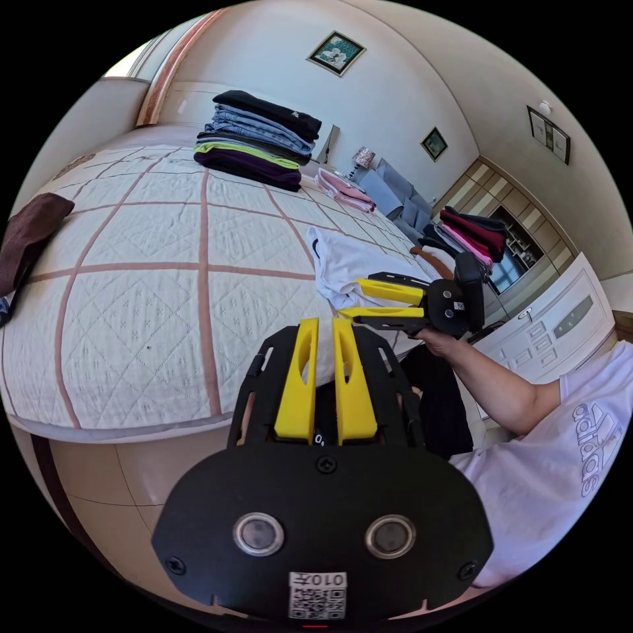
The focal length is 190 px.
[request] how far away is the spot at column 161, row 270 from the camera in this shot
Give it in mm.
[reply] around 161 millimetres
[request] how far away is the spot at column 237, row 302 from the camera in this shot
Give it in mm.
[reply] around 200 millimetres
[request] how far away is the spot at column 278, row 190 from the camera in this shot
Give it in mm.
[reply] around 480 millimetres
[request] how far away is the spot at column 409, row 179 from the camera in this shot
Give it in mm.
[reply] around 2227 millimetres
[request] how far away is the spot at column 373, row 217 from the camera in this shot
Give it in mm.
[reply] around 857 millimetres
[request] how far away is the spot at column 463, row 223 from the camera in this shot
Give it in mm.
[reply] around 556 millimetres
